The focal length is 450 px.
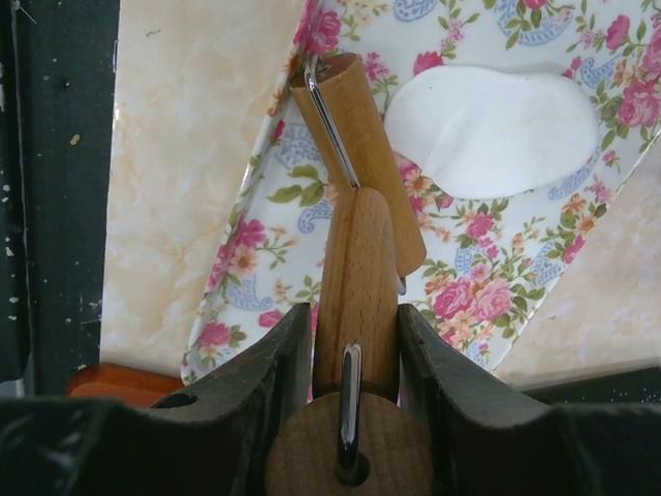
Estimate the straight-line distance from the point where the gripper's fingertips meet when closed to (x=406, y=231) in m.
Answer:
0.061

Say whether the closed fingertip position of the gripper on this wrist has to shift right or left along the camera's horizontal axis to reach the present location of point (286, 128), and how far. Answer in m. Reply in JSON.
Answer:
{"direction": "left", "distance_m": 0.027}

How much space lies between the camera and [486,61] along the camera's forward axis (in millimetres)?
208

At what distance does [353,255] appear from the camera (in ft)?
0.465

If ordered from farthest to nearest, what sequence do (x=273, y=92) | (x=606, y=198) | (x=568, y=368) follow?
1. (x=568, y=368)
2. (x=606, y=198)
3. (x=273, y=92)

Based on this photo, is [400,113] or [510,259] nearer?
[400,113]

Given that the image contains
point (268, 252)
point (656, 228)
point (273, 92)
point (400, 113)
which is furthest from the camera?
point (656, 228)

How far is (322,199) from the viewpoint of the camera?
0.227 meters

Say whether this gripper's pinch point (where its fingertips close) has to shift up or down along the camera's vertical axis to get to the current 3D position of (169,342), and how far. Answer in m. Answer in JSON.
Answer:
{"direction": "down", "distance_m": 0.029}

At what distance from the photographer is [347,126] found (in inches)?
6.69

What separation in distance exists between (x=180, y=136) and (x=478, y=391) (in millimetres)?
165

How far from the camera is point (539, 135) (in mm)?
232

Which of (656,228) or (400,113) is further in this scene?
(656,228)

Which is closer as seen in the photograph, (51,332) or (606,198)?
(51,332)

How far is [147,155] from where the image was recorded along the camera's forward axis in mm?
195

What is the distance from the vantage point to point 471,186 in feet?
0.791

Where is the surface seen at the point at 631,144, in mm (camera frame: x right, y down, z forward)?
(182, -63, 255)

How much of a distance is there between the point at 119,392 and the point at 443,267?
191 millimetres

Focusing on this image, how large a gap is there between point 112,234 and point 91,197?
0.059 feet

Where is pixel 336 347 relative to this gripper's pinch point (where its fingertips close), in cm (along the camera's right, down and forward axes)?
(-0.6, 0.4, -3.4)

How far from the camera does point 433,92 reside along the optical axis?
0.686 feet

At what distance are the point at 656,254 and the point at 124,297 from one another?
0.368 m

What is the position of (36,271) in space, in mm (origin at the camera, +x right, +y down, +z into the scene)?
(-133, 11, 212)

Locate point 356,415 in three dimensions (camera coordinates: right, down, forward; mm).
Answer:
(5, 32, 84)

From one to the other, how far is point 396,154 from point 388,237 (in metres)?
0.080

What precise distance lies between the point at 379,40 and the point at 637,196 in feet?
0.709

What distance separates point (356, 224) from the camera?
0.503 ft
